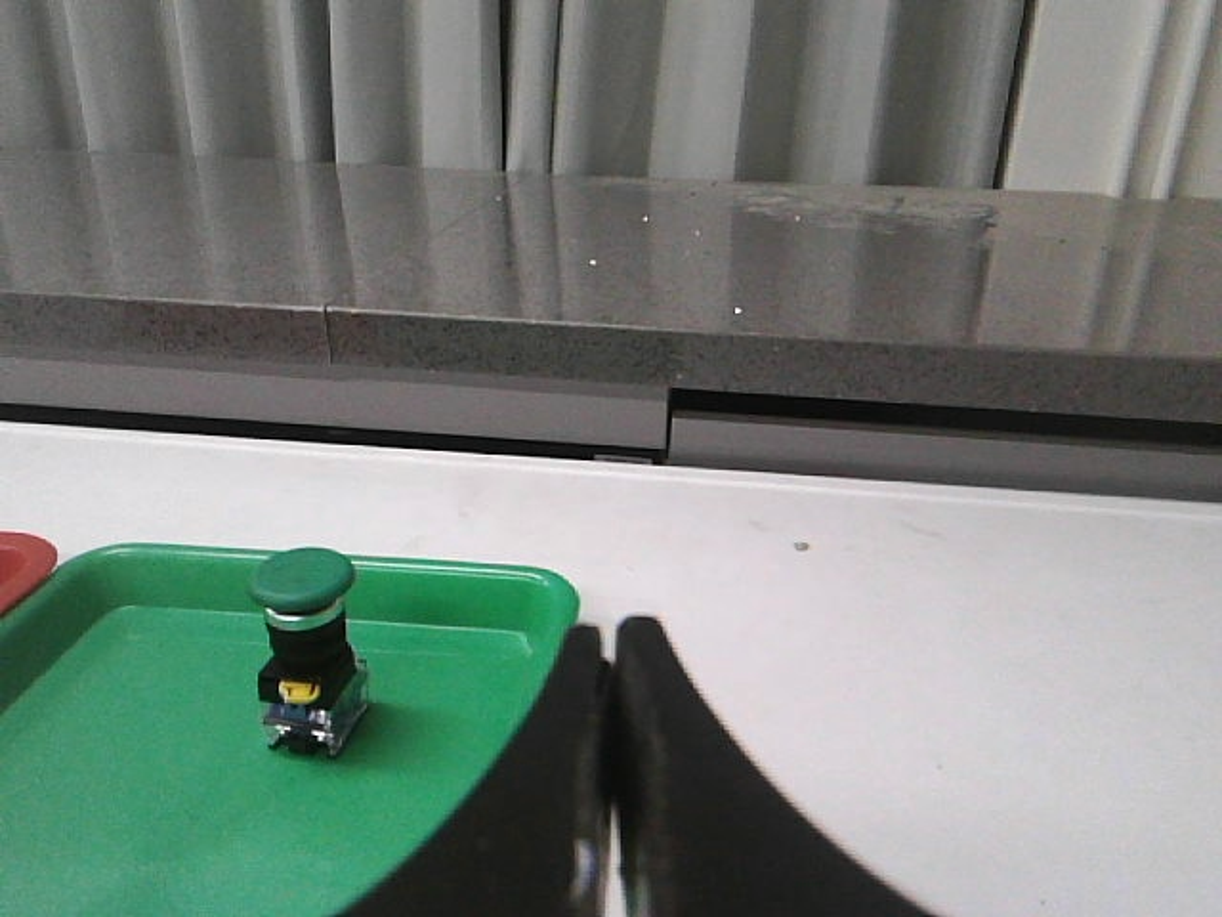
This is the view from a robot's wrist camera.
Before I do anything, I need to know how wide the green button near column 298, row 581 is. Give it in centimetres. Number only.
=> 3.7
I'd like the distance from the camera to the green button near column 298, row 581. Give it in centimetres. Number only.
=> 35.5
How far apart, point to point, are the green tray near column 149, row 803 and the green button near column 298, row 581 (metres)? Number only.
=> 0.101
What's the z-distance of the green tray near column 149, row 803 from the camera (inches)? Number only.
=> 14.1
